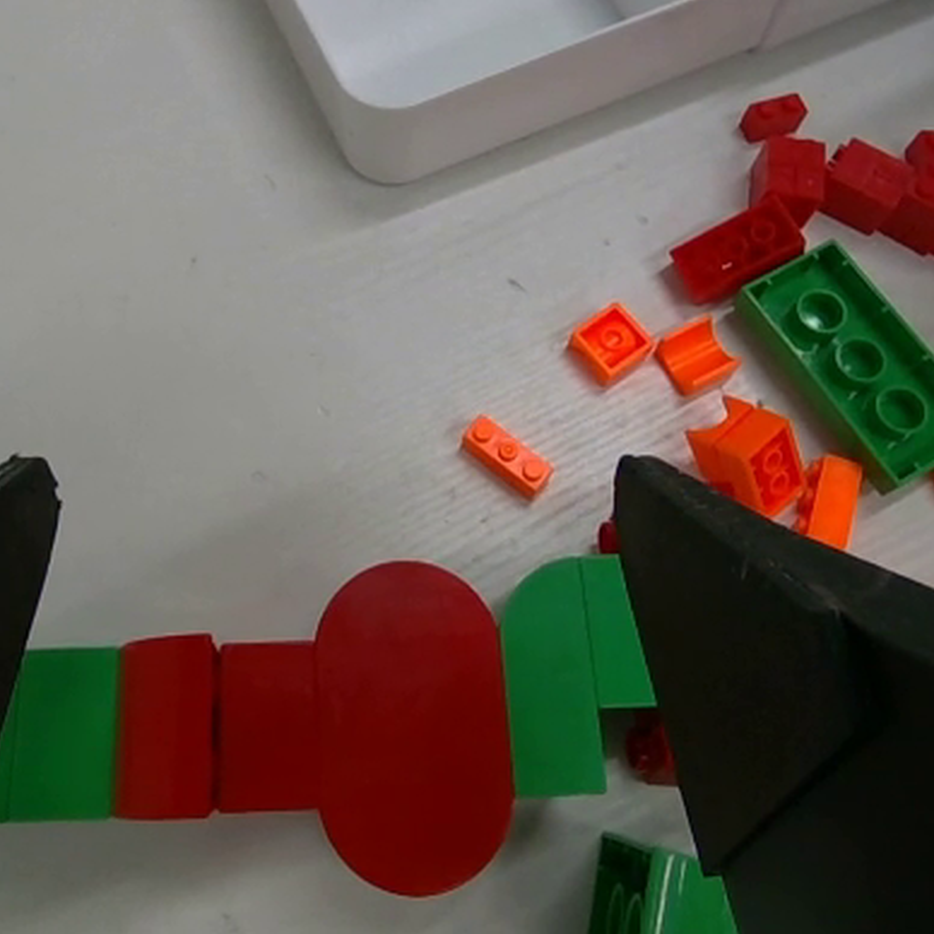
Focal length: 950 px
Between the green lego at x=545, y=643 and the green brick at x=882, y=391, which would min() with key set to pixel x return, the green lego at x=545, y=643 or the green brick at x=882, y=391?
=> the green lego
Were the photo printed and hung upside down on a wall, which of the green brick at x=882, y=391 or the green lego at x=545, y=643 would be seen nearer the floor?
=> the green brick
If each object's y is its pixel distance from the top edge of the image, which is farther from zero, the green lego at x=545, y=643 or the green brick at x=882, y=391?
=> the green lego
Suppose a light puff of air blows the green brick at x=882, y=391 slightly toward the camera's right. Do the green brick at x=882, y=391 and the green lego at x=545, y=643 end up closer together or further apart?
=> further apart
